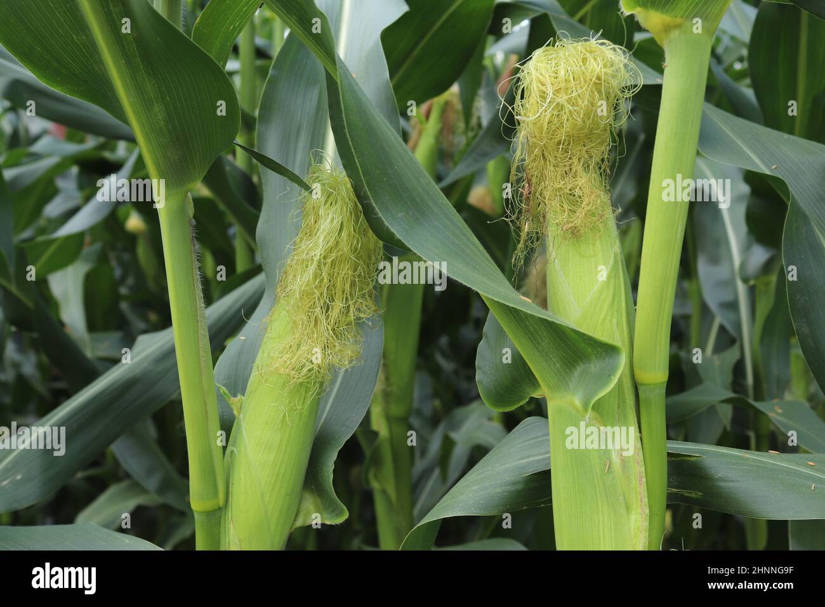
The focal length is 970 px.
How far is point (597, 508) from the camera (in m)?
0.489
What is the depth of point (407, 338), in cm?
80.0
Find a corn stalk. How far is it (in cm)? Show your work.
Position in the image: (399, 378)
Endpoints: (382, 546), (436, 100)
Span in the image = sqrt((436 - 382)^2 + (546 - 100)^2) = 449 px
Actual span: about 37.4 cm
Depth = focal length * actual span / span in the image = 970 * 37.4 / 449 = 80.8 cm
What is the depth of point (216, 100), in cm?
48.0
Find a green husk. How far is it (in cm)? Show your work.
Position in the image: (582, 275)
Endpoints: (565, 40), (602, 548)
Span in the image = sqrt((602 - 565)^2 + (548 - 40)^2) = 509 px
Actual span: about 27.1 cm
Depth = focal length * actual span / span in the image = 970 * 27.1 / 509 = 51.6 cm
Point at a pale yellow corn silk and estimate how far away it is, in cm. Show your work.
Position in the image: (567, 137)
Endpoints: (519, 268), (590, 40)
Span in the image = sqrt((590 - 519)^2 + (268 - 40)^2) = 239 px
Actual span: about 12.9 cm
Depth = focal length * actual span / span in the image = 970 * 12.9 / 239 = 52.4 cm
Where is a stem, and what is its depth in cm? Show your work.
Position in the image: (667, 249)
Endpoints: (650, 546), (687, 21)
Span in the image = sqrt((687 - 650)^2 + (546 - 21)^2) = 526 px
Actual span: about 26.9 cm
Depth = focal length * actual span / span in the image = 970 * 26.9 / 526 = 49.6 cm
